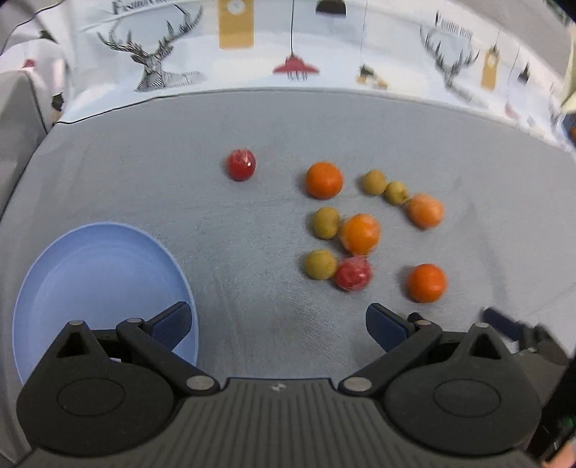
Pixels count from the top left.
Prompt: Please tell me the depth of the blue plate at x=97, y=280 as seen from the camera. Answer in a sentence.
Response: The blue plate at x=97, y=280 lies at roughly 7.8 in from the camera.

Prompt: Need the closer of the grey tabletop at x=144, y=180 and the fruits at x=360, y=230 to the camera. Answer in a sentence.
Response: In this photo, of the grey tabletop at x=144, y=180 and the fruits at x=360, y=230, the one closer to the camera is the fruits.

Prompt: How far away from the viewer does pixel x=466, y=167 sit? Answer in a sentence.
Response: In this image, the depth of pixel x=466, y=167 is roughly 12.8 in.

Prompt: Report the point-to-point distance between the fruits at x=360, y=230 and the grey tabletop at x=144, y=180. Answer in a sentence.
Response: The Euclidean distance from the fruits at x=360, y=230 to the grey tabletop at x=144, y=180 measures 9.1 in.

Prompt: Give the depth of pixel x=472, y=126 relative to the camera. Answer in a sentence.
Response: As far as I can tell, pixel x=472, y=126 is 15.0 in from the camera.

Prompt: How much further from the lens than pixel x=214, y=413 is pixel x=435, y=270? Answer in a sentence.
Response: Compared with pixel x=214, y=413, pixel x=435, y=270 is farther from the lens by 6.7 in.

Prompt: From where this photo was taken, how far away is pixel x=238, y=339? Tell me briefly.
Response: Pixel x=238, y=339 sits 7.9 in from the camera.

